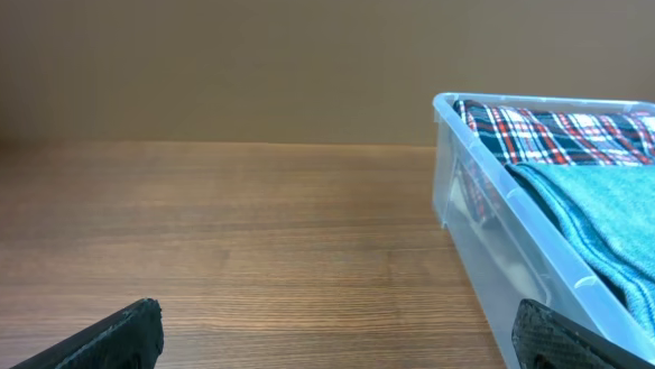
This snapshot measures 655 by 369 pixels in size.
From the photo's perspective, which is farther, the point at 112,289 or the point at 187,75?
the point at 187,75

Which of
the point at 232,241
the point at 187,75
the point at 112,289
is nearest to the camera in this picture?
the point at 112,289

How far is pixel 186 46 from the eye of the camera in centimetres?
54.5

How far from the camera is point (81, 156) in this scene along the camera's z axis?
22.26 inches

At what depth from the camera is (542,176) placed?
25.1 cm

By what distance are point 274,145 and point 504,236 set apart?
0.44m

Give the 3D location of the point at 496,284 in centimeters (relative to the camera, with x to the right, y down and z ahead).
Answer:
(13.5, 8.0, 28.4)

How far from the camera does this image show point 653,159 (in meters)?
0.32

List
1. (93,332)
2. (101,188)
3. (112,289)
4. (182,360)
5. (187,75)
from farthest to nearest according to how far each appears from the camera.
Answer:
(187,75)
(101,188)
(112,289)
(182,360)
(93,332)

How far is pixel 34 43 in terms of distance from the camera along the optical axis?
54.2 centimetres

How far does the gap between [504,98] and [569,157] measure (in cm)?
13.0

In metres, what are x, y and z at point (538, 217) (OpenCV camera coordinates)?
(0.132, 0.020, 0.221)

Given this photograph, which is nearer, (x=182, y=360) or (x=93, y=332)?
(x=93, y=332)

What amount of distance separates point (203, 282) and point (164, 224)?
113mm

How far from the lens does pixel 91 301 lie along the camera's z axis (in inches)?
12.65

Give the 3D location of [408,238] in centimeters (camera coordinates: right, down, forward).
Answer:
(9.2, 6.1, 40.7)

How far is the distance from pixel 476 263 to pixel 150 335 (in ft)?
0.97

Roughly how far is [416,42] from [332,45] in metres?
0.13

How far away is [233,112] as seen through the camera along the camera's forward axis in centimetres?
60.1

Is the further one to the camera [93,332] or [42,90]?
[42,90]

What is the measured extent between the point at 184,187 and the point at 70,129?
280 mm

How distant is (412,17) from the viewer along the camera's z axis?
524 mm

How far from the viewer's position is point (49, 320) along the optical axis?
0.994 ft
